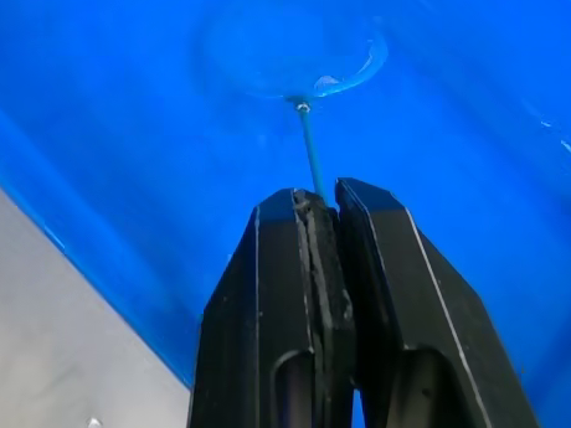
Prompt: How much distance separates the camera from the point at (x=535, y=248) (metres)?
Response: 0.218 m

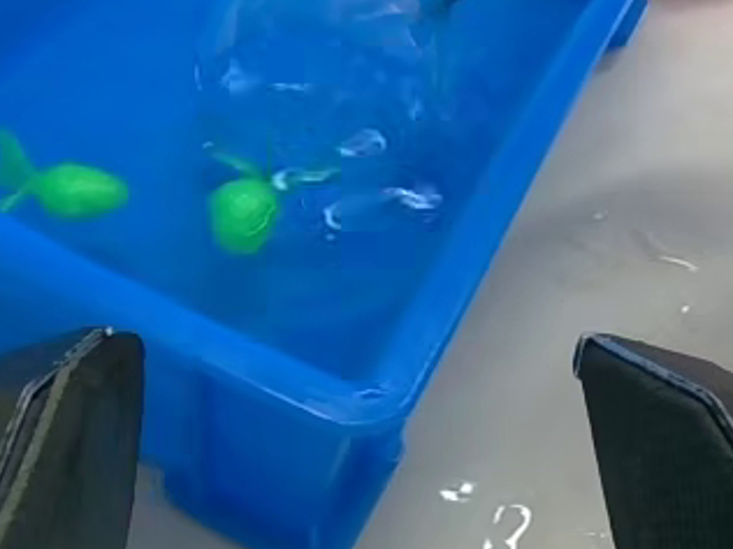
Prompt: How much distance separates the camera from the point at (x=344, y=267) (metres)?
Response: 0.242 m

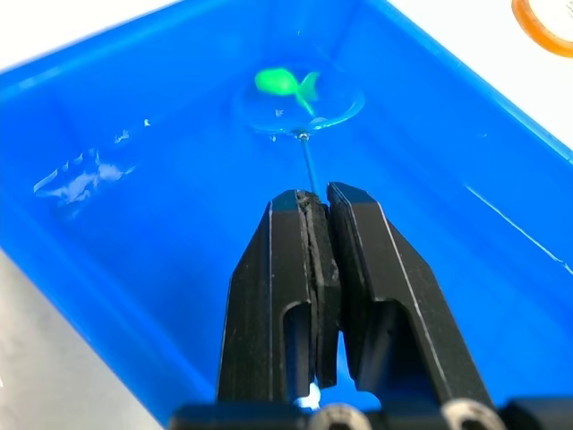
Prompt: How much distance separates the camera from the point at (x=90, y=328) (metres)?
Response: 0.086 m

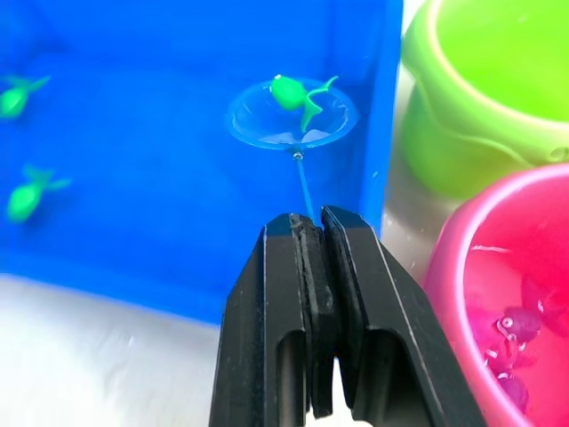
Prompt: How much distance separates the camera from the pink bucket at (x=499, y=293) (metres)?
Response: 0.188 m

